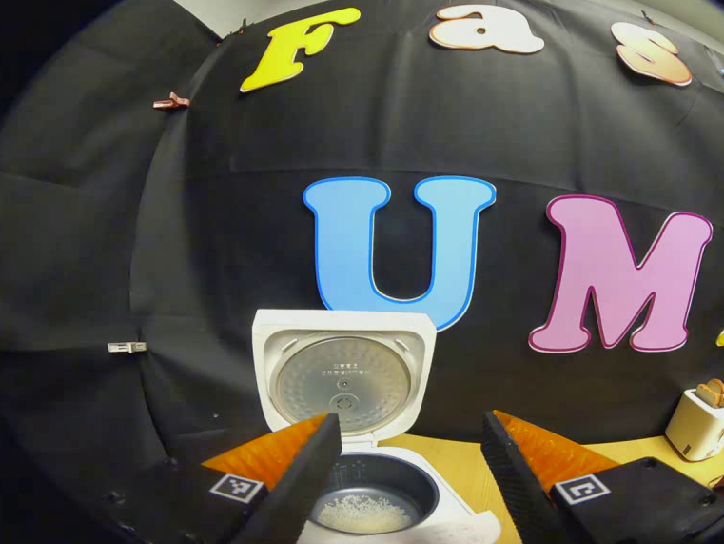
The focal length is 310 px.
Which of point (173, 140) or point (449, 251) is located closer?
point (449, 251)

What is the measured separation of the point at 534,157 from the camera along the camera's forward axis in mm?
405

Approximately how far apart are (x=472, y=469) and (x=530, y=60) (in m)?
0.977

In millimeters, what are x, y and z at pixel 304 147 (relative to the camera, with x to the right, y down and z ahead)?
(-120, -275, 546)

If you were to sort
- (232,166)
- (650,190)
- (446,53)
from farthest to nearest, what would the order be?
(232,166) → (446,53) → (650,190)

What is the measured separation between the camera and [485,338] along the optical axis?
50.1 cm

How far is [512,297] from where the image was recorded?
1.528 ft

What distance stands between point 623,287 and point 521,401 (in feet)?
1.092

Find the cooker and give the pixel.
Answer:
(385, 530)

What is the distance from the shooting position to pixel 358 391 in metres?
0.409

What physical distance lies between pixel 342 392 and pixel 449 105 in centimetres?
55.7

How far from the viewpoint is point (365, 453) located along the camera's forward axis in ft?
1.330

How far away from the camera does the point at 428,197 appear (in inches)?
18.72

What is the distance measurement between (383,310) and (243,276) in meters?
0.335

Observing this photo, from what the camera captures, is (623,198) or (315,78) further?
(315,78)

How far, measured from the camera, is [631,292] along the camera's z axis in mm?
371

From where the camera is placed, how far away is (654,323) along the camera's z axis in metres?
0.357

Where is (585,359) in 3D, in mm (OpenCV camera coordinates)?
(414, 190, 437)
